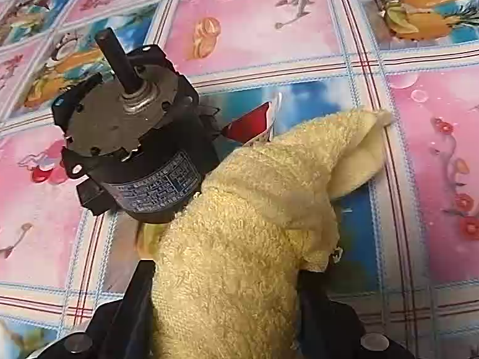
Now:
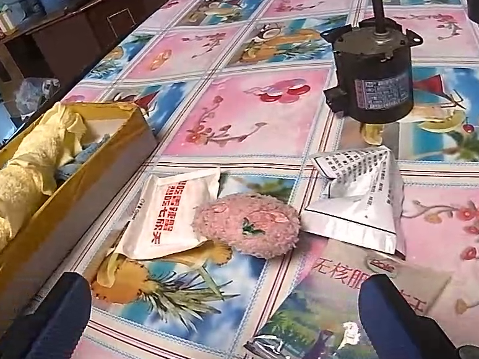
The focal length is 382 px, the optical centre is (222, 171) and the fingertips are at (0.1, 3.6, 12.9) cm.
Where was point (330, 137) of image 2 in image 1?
[98, 252]
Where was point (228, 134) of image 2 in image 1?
out of view
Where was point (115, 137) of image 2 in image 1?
out of view
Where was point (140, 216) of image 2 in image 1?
out of view
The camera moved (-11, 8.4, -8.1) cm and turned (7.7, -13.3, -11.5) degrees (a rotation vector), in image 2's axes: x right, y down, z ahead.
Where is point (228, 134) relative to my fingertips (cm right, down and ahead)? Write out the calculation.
Match in image 1: out of view, so can't triangulate
Depth by eye ≈ 32.0 cm
Right of the camera = (x - centre x) · depth / focal length = (228 - 222) · 32.0 / 382 = 0.5 cm
Down from the camera = (y - centre y) · depth / focal length = (134 - 171) · 32.0 / 382 = -3.1 cm
Offset = (right, down, depth) - fingertips = (0.5, -3.1, 32.0) - (0.1, 3.6, 12.9) = (0.4, -6.7, 19.1) cm
Between the fingers? no
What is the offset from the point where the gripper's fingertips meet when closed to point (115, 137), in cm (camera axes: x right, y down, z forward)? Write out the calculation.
Match in image 1: out of view, so can't triangulate
Depth by eye ≈ 29.7 cm
Right of the camera ≈ -8.6 cm
Down from the camera ≈ -2.7 cm
Offset = (right, down, depth) - fingertips = (-8.6, -2.7, 29.7) - (0.1, 3.6, 12.9) = (-8.7, -6.3, 16.8) cm
Between the fingers? no
